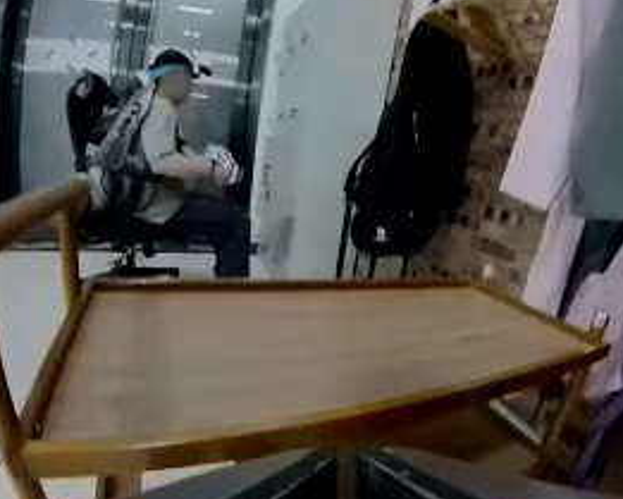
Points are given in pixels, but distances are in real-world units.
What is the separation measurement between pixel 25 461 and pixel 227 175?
160.2 cm

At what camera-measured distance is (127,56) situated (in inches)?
95.07

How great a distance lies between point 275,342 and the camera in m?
0.358

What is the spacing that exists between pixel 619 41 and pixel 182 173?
152.7 centimetres

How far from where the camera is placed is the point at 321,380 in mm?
299

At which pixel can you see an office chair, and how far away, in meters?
(87, 106), 1.527 meters

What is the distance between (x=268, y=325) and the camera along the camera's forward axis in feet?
1.302

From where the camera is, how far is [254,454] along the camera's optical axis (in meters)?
0.213

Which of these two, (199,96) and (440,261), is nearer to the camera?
(440,261)

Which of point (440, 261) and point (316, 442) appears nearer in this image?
point (316, 442)

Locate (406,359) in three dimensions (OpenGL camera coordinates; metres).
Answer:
(0.098, -0.113, -0.353)

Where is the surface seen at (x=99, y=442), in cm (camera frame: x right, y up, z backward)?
(-12.7, -11.1, -18.1)

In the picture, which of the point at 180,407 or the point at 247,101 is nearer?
the point at 180,407

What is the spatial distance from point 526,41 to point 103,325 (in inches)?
53.52

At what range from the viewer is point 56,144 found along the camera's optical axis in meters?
2.403

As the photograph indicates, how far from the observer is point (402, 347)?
0.379 metres

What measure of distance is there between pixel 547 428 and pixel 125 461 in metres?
0.604

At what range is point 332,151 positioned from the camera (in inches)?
73.09
